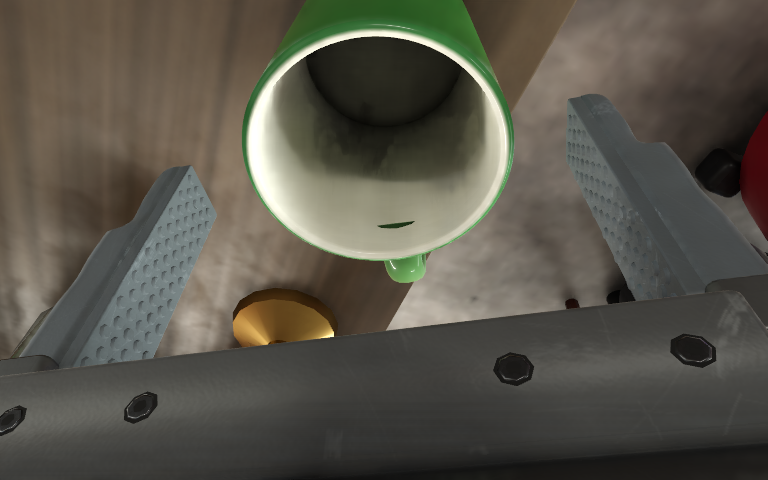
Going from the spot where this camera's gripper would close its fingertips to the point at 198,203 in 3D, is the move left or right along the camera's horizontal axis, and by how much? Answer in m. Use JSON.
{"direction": "left", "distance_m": 0.054}

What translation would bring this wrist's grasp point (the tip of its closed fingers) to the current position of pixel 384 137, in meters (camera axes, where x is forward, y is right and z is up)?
(0.078, 0.003, 0.023)

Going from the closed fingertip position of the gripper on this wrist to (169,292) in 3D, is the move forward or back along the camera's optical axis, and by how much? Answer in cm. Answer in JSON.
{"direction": "back", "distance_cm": 2.0}

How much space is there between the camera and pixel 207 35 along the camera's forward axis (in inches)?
8.67

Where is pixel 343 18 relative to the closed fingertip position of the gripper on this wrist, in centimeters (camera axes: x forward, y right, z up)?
(-2.4, -0.8, 3.3)

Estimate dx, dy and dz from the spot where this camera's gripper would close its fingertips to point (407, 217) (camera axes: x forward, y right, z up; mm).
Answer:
(32, 11, -16)

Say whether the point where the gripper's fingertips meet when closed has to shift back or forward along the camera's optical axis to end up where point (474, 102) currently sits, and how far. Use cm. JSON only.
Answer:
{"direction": "forward", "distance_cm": 3.6}

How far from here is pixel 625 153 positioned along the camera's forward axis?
0.112 m

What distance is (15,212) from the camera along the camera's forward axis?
28.6 cm

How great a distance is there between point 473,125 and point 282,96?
0.070 meters

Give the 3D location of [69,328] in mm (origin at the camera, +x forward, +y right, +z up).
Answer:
(105, -65, -18)

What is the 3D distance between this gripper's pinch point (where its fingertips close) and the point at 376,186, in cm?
4.9

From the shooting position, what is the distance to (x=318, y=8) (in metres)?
0.149

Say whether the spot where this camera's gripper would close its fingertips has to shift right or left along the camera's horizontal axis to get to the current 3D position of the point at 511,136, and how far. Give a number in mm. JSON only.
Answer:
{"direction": "right", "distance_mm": 38}

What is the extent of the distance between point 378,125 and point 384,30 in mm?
114

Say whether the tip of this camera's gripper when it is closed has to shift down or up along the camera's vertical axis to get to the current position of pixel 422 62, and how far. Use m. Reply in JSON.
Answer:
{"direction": "up", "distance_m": 0.053}

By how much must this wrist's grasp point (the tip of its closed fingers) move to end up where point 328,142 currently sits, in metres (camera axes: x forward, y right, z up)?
(0.059, -0.021, 0.017)

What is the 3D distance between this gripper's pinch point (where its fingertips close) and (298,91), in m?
0.070

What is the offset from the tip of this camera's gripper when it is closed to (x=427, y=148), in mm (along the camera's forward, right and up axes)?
(60, 21, 15)
